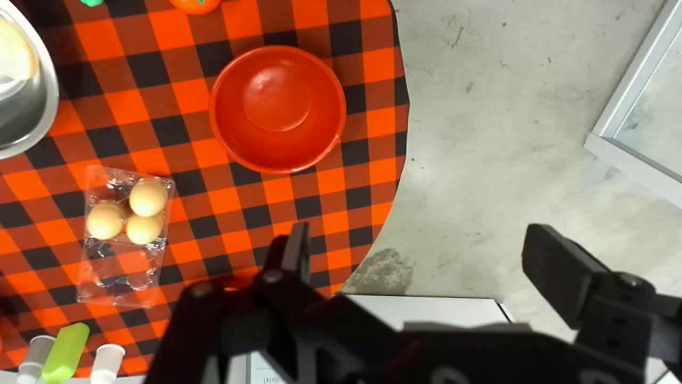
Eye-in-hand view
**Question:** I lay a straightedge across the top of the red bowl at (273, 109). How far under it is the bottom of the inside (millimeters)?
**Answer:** Roughly 53 mm.

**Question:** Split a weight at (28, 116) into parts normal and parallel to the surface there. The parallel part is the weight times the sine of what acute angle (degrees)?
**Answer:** Roughly 55 degrees.

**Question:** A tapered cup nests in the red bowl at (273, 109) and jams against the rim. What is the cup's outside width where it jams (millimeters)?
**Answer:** Roughly 147 mm.

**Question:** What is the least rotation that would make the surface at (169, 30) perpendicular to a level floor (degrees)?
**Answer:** Roughly 90 degrees.

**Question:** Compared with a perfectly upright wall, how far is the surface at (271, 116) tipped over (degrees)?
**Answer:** Roughly 88 degrees.

